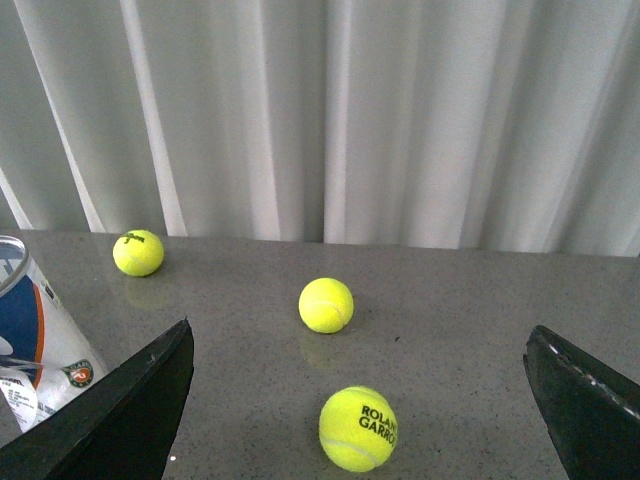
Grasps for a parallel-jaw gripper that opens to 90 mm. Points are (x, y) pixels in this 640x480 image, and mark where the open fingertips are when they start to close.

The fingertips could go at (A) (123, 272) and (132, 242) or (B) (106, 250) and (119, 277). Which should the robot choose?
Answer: A

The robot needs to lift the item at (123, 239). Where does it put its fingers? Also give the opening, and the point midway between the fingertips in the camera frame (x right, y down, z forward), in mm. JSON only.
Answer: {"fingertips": [[106, 258], [168, 252]], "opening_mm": 87, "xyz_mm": [-268, 15, 583]}

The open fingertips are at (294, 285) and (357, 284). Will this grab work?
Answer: No

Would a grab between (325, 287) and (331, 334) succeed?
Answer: Yes

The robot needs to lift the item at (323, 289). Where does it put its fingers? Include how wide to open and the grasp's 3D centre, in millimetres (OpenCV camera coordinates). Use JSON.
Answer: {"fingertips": [[291, 310], [360, 309]], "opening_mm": 84, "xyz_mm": [7, 80, 487]}

